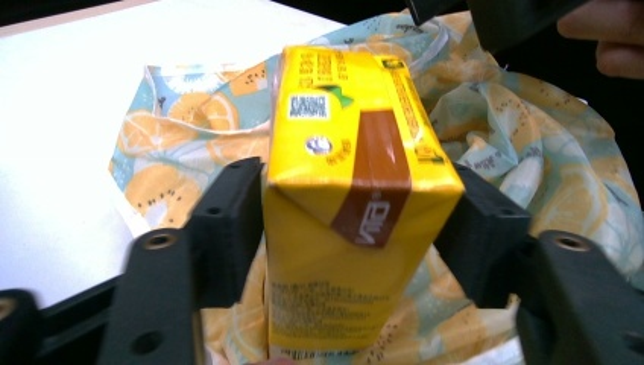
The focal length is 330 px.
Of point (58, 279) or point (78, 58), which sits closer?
point (58, 279)

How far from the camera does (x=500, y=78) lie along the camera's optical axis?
221mm

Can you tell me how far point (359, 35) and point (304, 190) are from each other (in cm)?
19.0

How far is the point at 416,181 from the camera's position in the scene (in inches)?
2.70

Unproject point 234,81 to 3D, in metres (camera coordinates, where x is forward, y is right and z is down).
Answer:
(0.179, -0.047, -0.055)

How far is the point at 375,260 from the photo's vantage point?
0.084 meters

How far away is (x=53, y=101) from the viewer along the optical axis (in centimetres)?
26.5

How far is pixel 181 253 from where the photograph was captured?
0.064m

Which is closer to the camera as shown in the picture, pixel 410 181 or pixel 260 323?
pixel 410 181

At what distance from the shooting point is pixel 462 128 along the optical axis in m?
0.208

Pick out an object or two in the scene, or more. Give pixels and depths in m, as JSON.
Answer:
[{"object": "cloth bag", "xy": [524, 130], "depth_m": 0.190}, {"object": "carton", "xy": [342, 152], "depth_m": 0.073}]

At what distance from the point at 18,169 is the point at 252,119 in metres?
0.163

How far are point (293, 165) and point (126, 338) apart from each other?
0.134ft

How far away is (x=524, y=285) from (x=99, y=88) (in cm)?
33.3

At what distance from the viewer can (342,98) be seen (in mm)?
89

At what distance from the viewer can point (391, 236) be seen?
0.077 m

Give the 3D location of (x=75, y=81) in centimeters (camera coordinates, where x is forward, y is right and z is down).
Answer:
(28.8, -21.7, -8.9)
